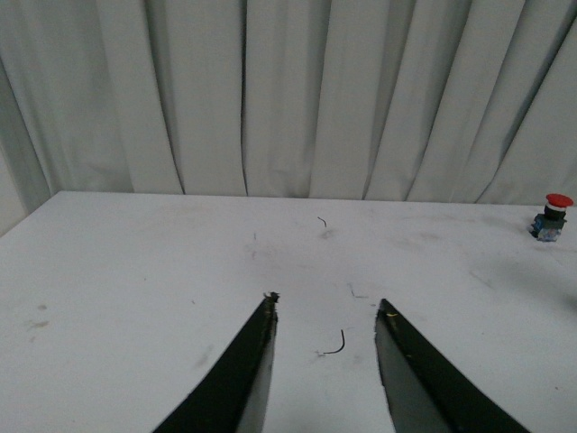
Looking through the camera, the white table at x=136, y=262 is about 52.5 cm away.
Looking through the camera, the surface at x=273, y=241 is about 58.0 cm away.
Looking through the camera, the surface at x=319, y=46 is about 54.5 cm away.
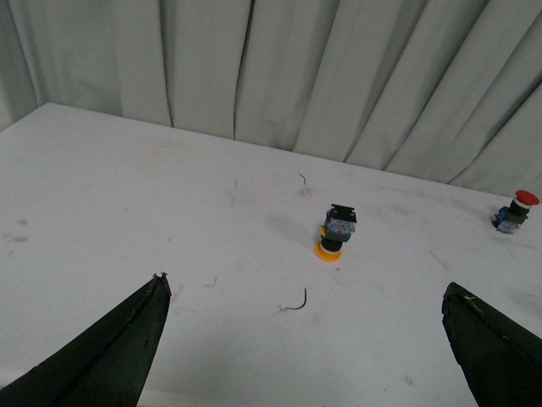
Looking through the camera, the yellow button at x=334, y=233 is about 43.9 cm away.
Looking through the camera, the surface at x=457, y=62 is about 52.0 cm away.
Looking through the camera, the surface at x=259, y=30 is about 51.9 cm away.
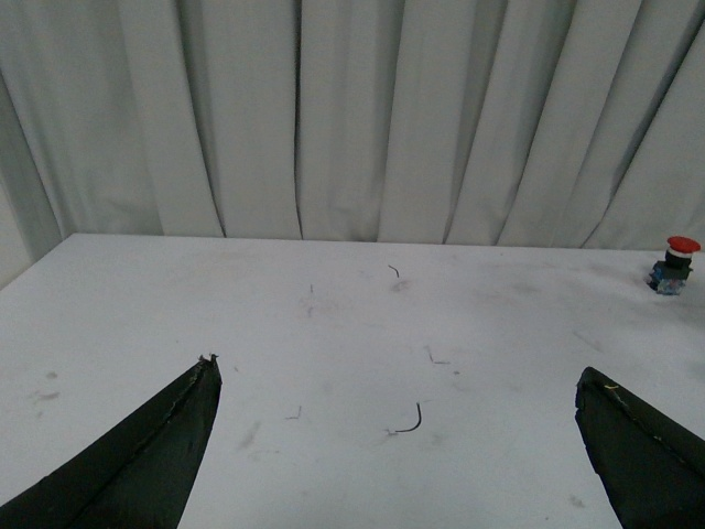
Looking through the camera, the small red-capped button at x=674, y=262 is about 58.9 cm away.
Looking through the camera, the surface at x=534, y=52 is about 54.4 cm away.
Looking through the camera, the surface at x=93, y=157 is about 62.1 cm away.
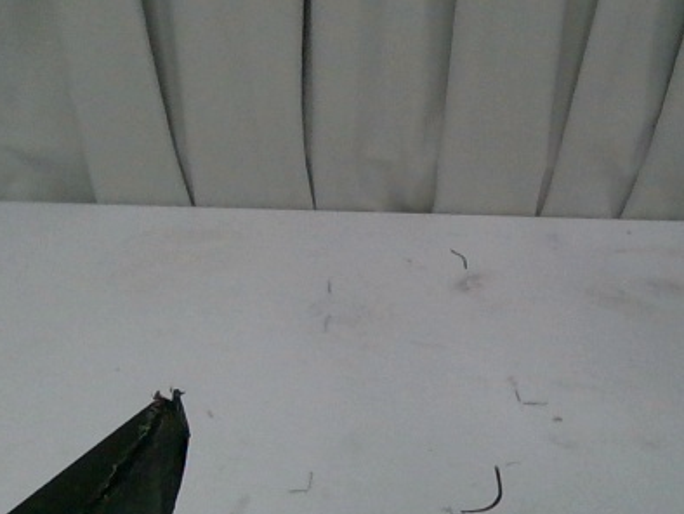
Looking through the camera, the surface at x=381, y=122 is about 64.3 cm away.
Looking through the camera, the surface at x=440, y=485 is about 40.7 cm away.
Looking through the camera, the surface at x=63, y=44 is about 60.4 cm away.
